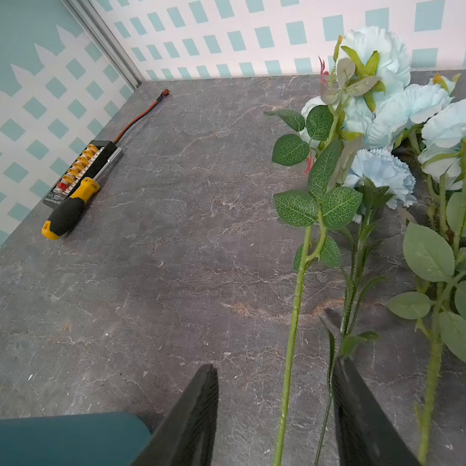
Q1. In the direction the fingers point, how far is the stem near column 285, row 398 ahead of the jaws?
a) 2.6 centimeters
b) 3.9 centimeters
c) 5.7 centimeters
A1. c)

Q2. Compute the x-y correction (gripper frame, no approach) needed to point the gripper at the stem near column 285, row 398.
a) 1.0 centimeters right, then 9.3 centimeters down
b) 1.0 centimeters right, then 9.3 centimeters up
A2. a)

